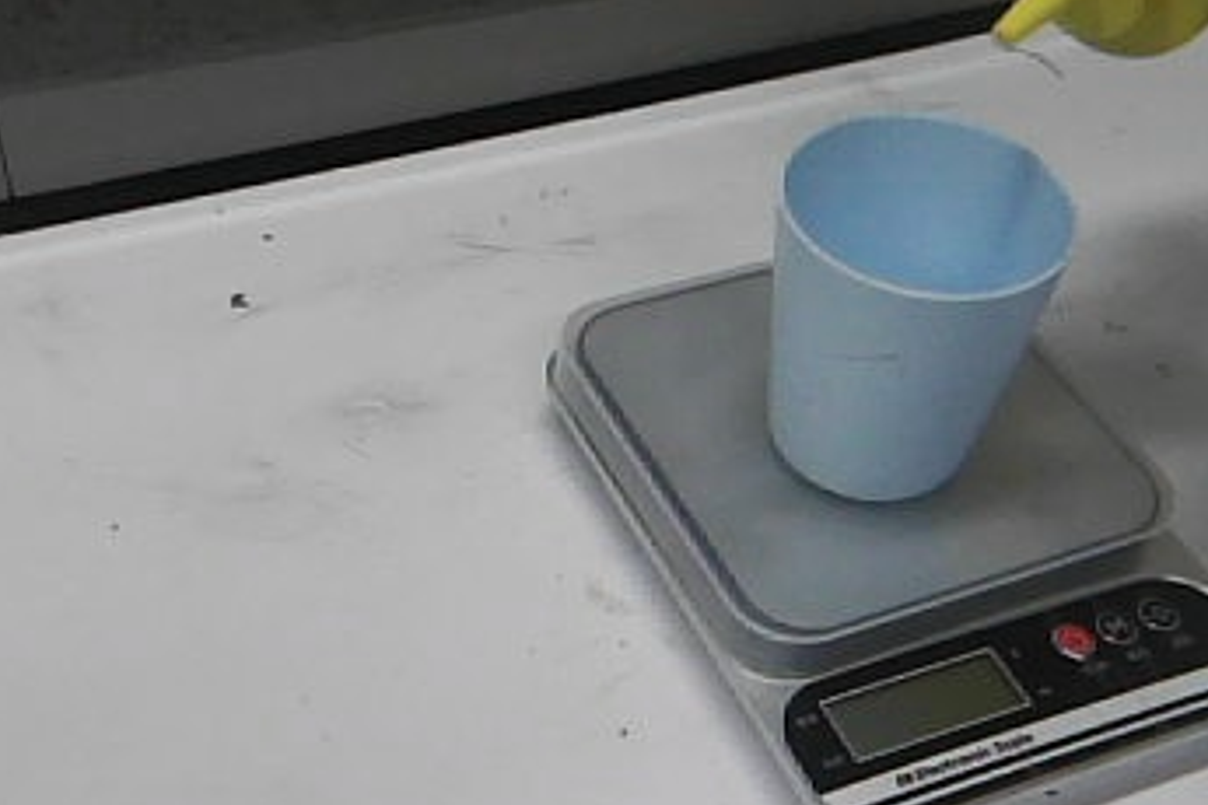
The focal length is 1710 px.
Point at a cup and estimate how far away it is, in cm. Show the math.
Position in the image: (926, 232)
Opposite edges: (900, 499), (935, 119)
Size in pixels = sqrt((935 - 900)^2 + (499 - 119)^2) = 382 px
True size: about 10.0 cm
Depth = focal length * true size / size in pixels = 1710 * 10.0 / 382 = 44.8 cm
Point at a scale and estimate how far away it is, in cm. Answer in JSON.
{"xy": [964, 663], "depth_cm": 46.3}
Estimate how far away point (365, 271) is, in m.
0.59
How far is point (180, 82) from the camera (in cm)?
58.2
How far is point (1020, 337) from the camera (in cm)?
43.8
